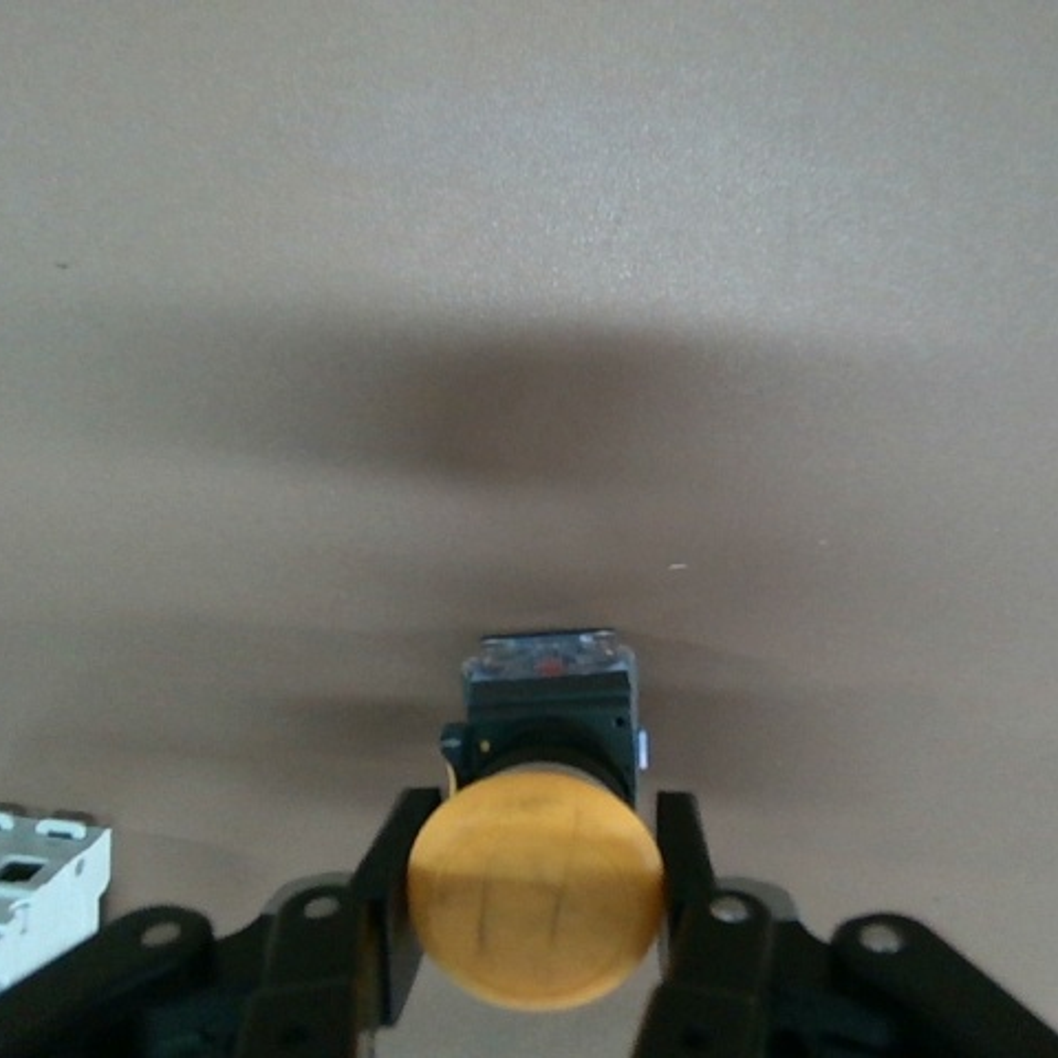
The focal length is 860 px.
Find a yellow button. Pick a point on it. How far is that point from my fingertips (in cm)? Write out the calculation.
Where the fingertips would meet: pixel (553, 843), depth ≈ 16.4 cm
Yellow button: pixel (532, 871), depth ≈ 12.2 cm
Ahead = object depth - fingertip depth = 12.2 - 16.4 = -4.2 cm
Right of the fingertips ≈ 0.0 cm
Down from the fingertips ≈ -1.1 cm
Straight-line distance = √(ahead² + right² + down²) = √((-4.2)² + 0.0² + (-1.1)²) = 4.3 cm
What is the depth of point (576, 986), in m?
0.122
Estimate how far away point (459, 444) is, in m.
0.188
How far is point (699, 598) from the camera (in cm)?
19.8
